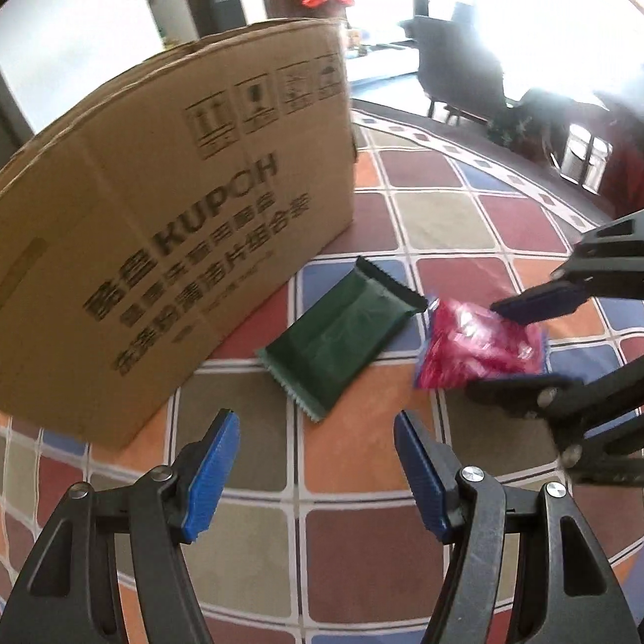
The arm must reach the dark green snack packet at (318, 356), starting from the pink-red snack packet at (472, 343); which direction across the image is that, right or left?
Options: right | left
left
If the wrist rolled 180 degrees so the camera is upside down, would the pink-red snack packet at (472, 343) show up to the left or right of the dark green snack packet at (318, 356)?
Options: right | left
left
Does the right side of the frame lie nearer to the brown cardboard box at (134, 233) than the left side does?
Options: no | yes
no
